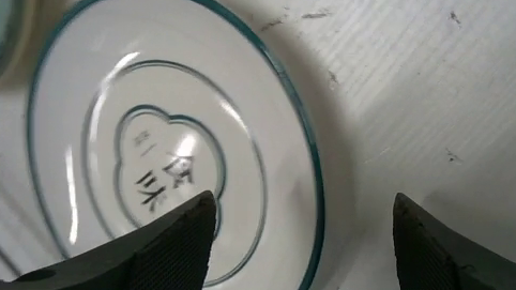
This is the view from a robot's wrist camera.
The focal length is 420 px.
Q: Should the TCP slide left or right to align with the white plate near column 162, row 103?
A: Left
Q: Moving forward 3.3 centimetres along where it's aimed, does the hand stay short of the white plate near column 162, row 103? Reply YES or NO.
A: YES
